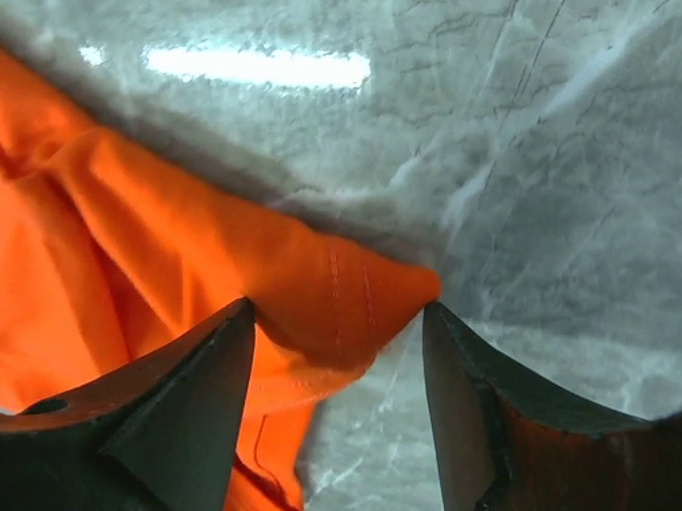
Check whether the cloth at <70, 252> lies right of the TCP. no
How much more forward travel do the fingers need to be level with the cloth at <70, 252>? Tell me briefly. 1.3 cm.
